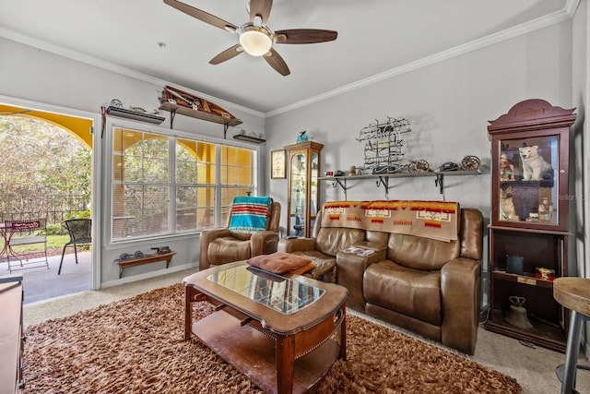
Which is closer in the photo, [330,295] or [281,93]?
[330,295]

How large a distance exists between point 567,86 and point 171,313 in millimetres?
4092

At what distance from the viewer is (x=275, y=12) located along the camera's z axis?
2.19 metres

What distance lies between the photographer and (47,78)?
2.71 m

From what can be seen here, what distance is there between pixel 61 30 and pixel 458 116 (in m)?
4.15

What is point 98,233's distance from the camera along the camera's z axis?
3043mm

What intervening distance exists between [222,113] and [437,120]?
3.09 metres

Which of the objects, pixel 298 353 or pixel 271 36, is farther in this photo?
pixel 271 36

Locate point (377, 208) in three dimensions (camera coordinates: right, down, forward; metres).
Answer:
(0.97, 0.14, 2.93)

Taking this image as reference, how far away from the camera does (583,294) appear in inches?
48.6

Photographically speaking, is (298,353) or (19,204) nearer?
(298,353)

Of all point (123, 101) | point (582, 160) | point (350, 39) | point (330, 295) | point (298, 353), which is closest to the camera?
point (298, 353)

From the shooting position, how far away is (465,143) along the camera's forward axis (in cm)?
268

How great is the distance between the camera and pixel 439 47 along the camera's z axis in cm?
270

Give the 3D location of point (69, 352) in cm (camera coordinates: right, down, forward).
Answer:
(-161, 111, 179)

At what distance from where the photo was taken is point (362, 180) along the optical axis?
3.52m

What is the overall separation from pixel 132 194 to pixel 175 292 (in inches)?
58.4

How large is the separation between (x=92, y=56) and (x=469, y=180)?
448 cm

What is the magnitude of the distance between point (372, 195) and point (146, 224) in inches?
125

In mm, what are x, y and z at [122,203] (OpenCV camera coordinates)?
(-2268, 85, 3277)

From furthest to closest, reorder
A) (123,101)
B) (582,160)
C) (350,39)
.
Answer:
(123,101) > (350,39) > (582,160)

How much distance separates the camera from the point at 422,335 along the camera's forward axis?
203cm

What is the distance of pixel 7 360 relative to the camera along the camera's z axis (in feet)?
2.74
